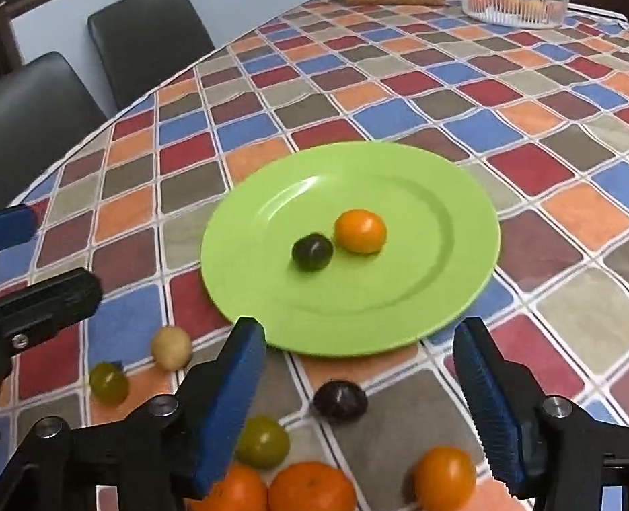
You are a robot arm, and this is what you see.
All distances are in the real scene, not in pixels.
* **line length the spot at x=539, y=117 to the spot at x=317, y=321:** 35.7 cm
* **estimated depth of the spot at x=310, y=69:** 58.7 cm
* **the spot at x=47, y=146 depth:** 77.4 cm
